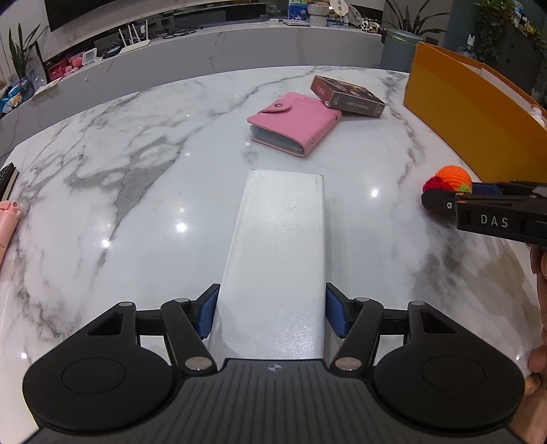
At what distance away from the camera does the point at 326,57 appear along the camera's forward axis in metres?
1.298

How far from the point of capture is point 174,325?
0.080 metres

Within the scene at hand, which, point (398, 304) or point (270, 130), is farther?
point (270, 130)

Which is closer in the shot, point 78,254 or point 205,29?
point 78,254

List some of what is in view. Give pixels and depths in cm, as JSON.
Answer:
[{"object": "marble table", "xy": [136, 191], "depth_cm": 21.5}, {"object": "white box", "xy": [277, 259], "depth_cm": 13.7}]

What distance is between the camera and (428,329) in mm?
81

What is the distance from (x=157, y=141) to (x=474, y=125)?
14.75 inches

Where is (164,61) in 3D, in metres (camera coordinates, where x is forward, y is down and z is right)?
(1.110, -0.962, -0.631)

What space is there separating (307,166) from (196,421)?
223 millimetres

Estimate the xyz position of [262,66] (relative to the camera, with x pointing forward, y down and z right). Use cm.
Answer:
(128.6, -98.1, -8.6)

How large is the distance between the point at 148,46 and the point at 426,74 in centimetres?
142.2

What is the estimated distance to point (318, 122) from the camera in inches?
9.88

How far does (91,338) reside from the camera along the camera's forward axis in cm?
6.1

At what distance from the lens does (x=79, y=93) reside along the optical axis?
1.046 metres

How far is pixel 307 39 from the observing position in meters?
1.188

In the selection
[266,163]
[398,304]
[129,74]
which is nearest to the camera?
[398,304]

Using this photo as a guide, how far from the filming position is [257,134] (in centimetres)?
25.1

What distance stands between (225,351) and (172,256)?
0.094m
